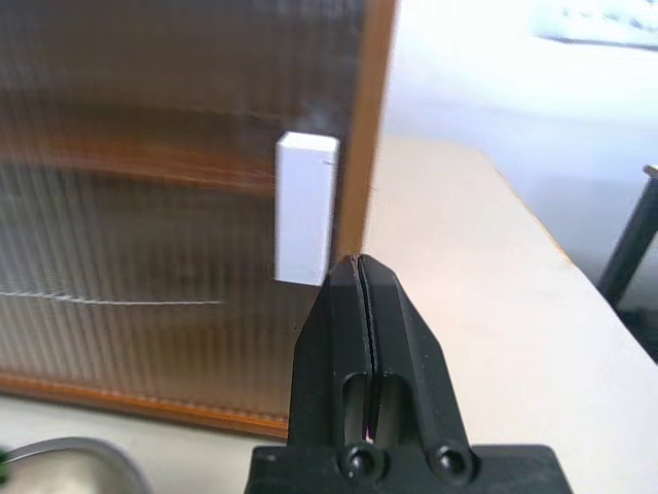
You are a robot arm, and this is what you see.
Is the spot at (564,266) nearer the camera than the spot at (259,220) is?
Answer:
No.
Depth estimate for the spot at (395,310), please. Give it in mm. Roughly is fine. Reply in plain English.
Answer:
Depth: 80 millimetres.
The spot at (317,308) from the spot at (245,436), distance (mm)? Roughly is fine. Reply in plain English.
Answer:
It comes to 190 millimetres.
I'm checking: the spot at (245,436) further than 96 millimetres from the camera?
Answer:
Yes.
How far is the spot at (431,385) from where the picture was taken (mm)? Roughly is fine. Reply in plain English.
Answer:
The depth is 68 millimetres.
Give the depth of the spot at (251,223) relative to the camera. Give it in mm. Roughly is fine. Reply in plain English.
Answer:
Looks like 165 millimetres.
what is distance of the spot at (317,308) to the camera
Give it in mm. Roughly is fine. Reply in plain English.
Answer:
The spot at (317,308) sits about 84 millimetres away.
